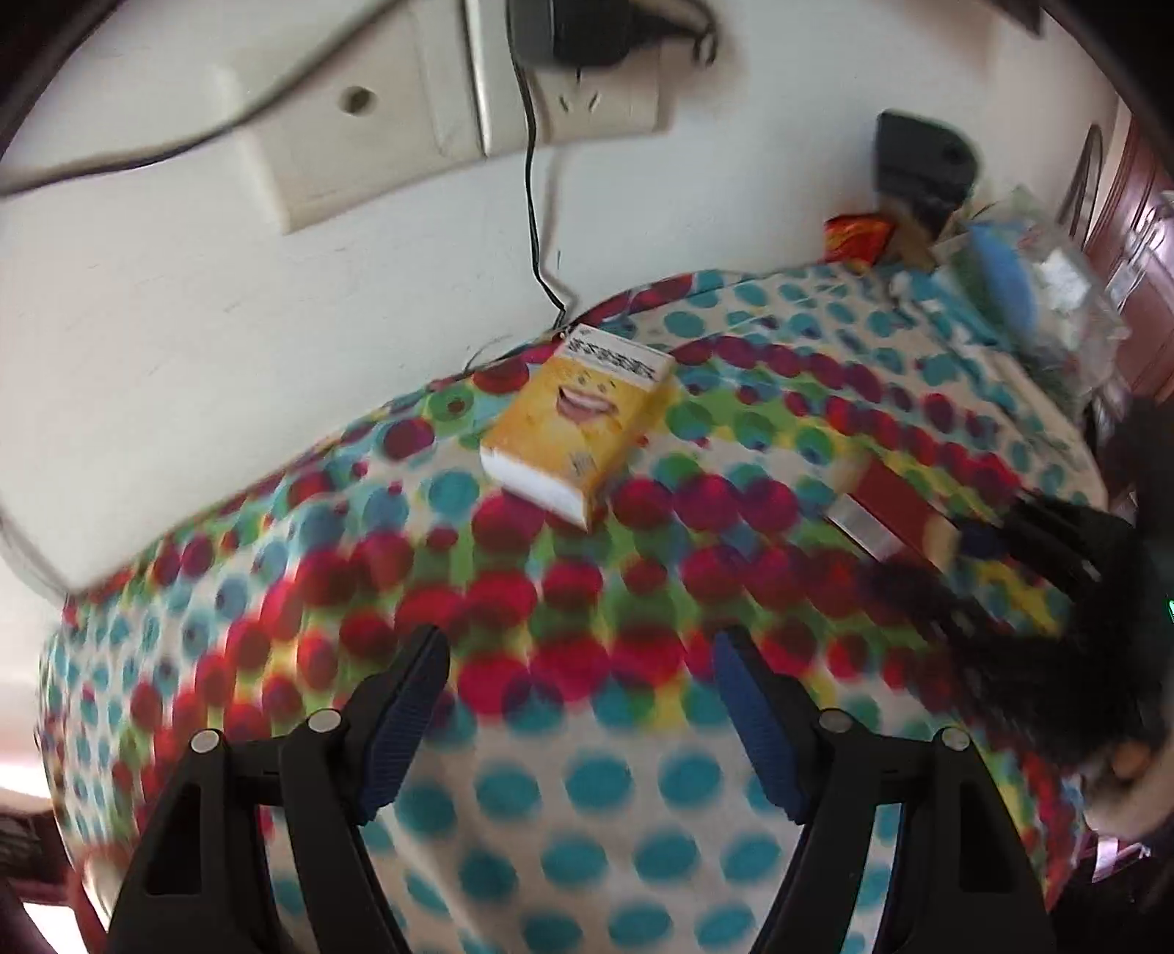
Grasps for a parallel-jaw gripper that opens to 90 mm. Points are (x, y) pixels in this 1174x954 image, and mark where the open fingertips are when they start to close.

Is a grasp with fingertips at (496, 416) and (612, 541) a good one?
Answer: Yes

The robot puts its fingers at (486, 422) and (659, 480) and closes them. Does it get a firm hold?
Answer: Yes

